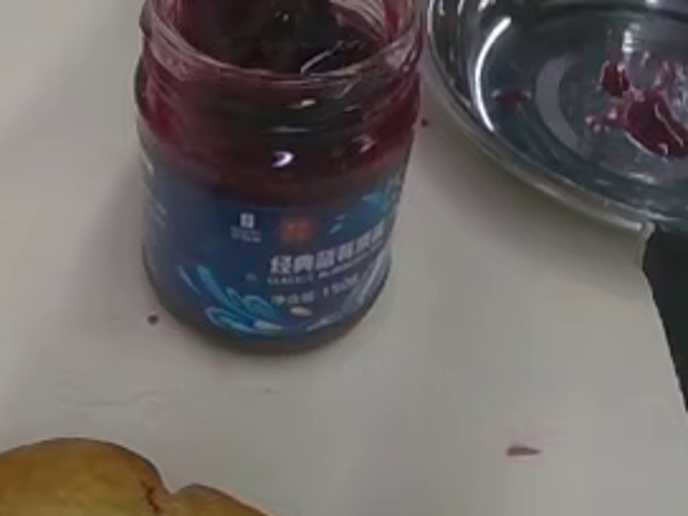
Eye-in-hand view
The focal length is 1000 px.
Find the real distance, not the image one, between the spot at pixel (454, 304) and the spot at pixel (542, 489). around 0.050 m
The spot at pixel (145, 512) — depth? around 0.186 m
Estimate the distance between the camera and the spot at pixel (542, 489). around 0.218 m
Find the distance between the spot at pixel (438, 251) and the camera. around 0.259 m
